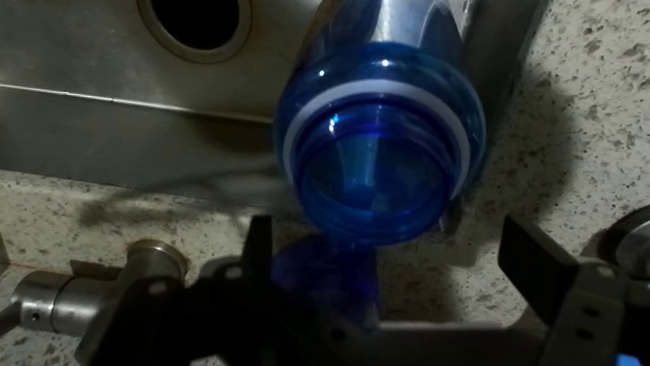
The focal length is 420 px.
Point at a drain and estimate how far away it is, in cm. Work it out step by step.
Location: (193, 5)
Opposite edges: (142, 18), (250, 18)
Size in the image = 250 - 142 = 108 px
Real size ≈ 11.1 cm
Distance = focal length · real size / size in the image = 420 · 11.1 / 108 = 43.2 cm
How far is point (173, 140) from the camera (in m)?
0.44
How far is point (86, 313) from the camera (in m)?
0.34
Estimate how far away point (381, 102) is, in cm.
15.6
